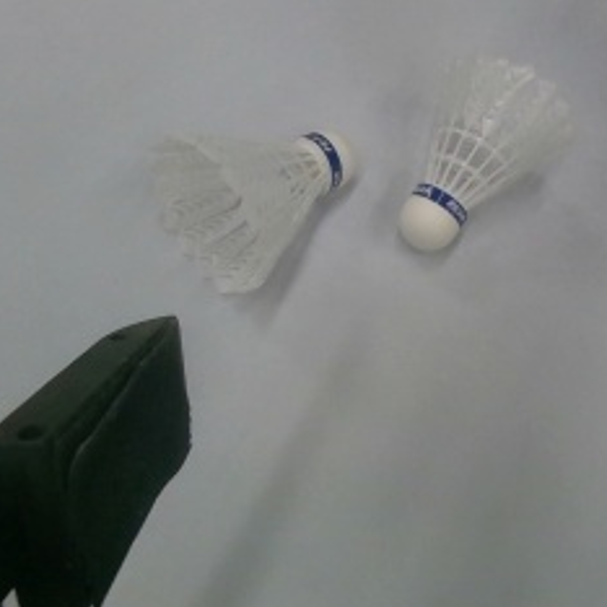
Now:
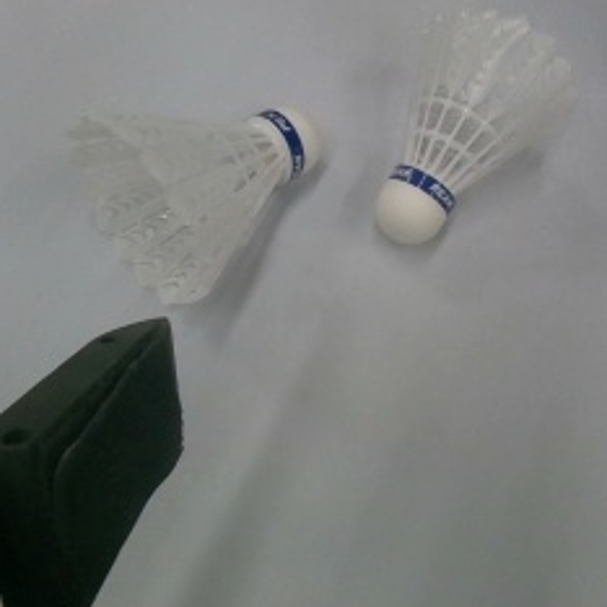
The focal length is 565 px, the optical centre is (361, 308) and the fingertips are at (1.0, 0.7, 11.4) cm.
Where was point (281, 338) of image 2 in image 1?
[316, 327]
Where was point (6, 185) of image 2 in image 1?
[88, 187]
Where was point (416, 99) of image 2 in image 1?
[437, 129]
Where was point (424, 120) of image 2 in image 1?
[443, 146]
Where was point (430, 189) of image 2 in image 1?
[447, 205]
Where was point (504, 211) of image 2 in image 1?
[509, 225]
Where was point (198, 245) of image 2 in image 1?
[248, 244]
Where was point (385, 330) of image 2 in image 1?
[404, 324]
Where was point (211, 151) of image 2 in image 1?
[270, 167]
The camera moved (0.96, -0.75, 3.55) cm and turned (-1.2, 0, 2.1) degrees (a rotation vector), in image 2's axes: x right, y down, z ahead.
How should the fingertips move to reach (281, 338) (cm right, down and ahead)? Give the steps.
Match in image 1: (316, 327)
Lens distortion: small
Corrected for the turn = (316, 327) rotated by (1.2, 0, -2.1) degrees = (317, 317)
Parallax in x = 317 - 281 = 36 px
Pixels from centre = 317 - 361 = -44 px
Depth = (focal length * move right - pixels from centre * move ahead) / parallax = (565 * 0.96 - (-44) * 3.55) / 36 = (542.4 - (-156.2)) / 36 = 698.6 / 36 = 19.4 cm
Right of the camera = (x - centre x) * depth / focal length = (281 - 361) * 19.4 / 565 = -2.7 cm
Down from the camera = (y - centre y) * depth / focal length = (338 - 308) * 19.4 / 565 = 1.0 cm
From the fingertips = (right, down, depth) - fingertips = (-2.7, 1.0, 19.4) - (1.0, 0.7, 11.4) = (-3.7, 0.3, 8.0) cm
Between the fingers? no
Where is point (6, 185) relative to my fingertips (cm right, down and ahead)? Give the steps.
Match in image 1: (88, 187)
Lens distortion: small
Corrected for the turn = (88, 187) rotated by (1.2, 0, -2.1) degrees = (82, 185)
Parallax in x = 82 - 6 = 76 px
Pixels from centre = 82 - 361 = -279 px
Depth = (focal length * move right - pixels from centre * move ahead) / parallax = (565 * 0.96 - (-279) * 3.55) / 76 = (542.4 - (-990.45)) / 76 = 1532.85 / 76 = 20.2 cm
Right of the camera ≈ -12.9 cm
Down from the camera ≈ -4.4 cm
From the fingertips = (right, down, depth) - fingertips = (-12.9, -4.4, 20.2) - (1.0, 0.7, 11.4) = (-13.9, -5.1, 8.8) cm
Between the fingers? no
